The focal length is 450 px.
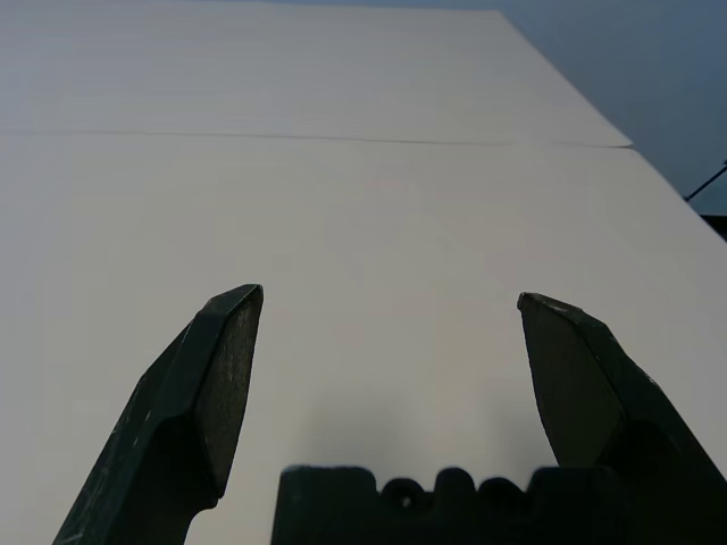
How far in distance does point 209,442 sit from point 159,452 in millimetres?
11

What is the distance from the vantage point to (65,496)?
16.4 centimetres

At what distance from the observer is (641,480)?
0.079 m

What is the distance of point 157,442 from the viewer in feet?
0.210

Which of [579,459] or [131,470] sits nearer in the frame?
[131,470]

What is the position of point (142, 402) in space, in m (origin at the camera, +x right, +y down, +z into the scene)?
(-0.034, 0.021, 0.070)

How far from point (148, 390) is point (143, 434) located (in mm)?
11

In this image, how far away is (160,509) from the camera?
0.064 metres

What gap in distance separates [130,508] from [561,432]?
85mm

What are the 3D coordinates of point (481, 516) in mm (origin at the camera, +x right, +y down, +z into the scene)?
(17, 34, 62)

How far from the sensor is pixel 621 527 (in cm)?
6.1

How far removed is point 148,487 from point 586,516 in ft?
0.200

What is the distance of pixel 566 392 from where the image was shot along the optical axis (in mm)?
98

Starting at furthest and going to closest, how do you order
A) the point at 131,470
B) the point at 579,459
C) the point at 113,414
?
the point at 113,414, the point at 579,459, the point at 131,470

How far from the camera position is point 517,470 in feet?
0.582

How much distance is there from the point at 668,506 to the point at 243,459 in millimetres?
147

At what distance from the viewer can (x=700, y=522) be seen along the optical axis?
68mm

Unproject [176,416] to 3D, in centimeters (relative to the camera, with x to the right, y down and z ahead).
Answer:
(-2.7, 2.1, 6.6)

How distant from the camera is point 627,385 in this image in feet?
0.272

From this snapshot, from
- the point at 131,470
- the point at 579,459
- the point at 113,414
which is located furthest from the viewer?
the point at 113,414

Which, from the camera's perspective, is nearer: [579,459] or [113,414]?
[579,459]
